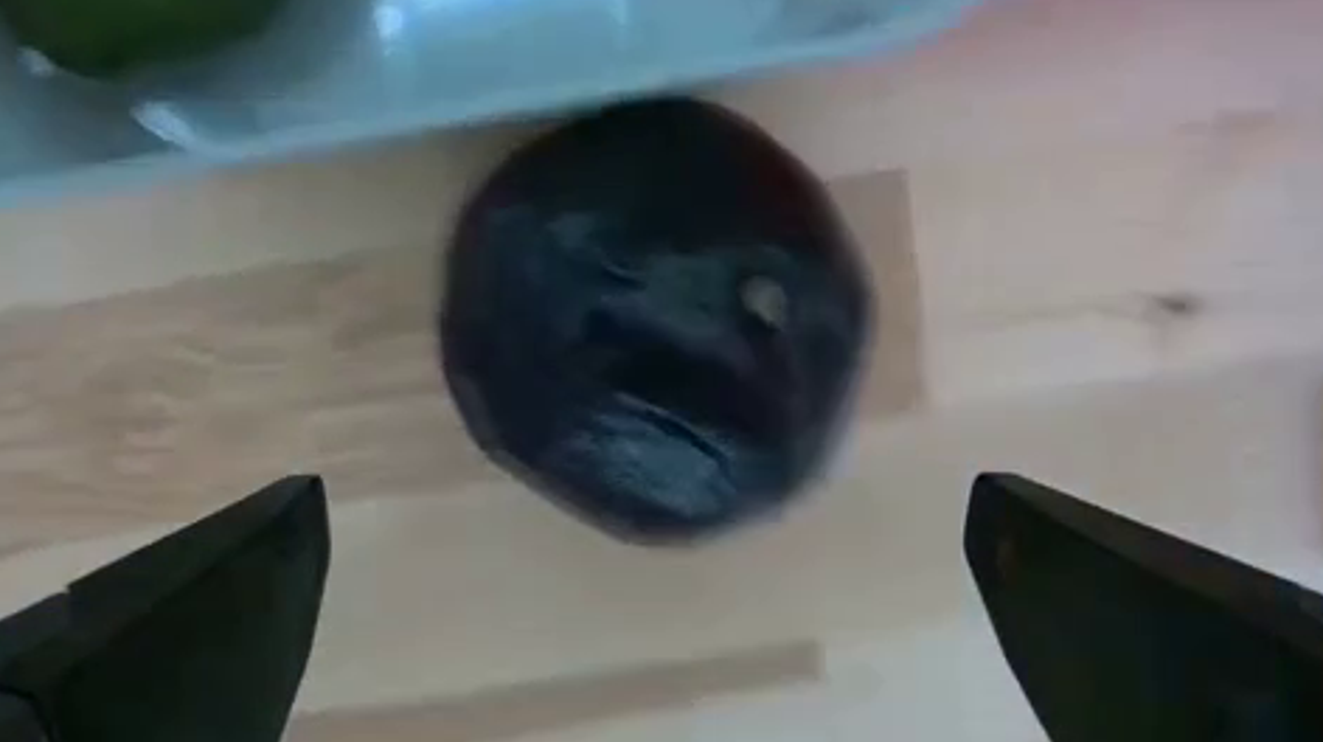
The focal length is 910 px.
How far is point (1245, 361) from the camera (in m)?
0.18
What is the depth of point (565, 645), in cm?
18.6
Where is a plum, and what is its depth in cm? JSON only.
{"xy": [658, 310], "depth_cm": 11.7}
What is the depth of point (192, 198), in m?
0.17
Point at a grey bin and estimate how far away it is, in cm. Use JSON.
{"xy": [498, 18], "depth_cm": 16.1}
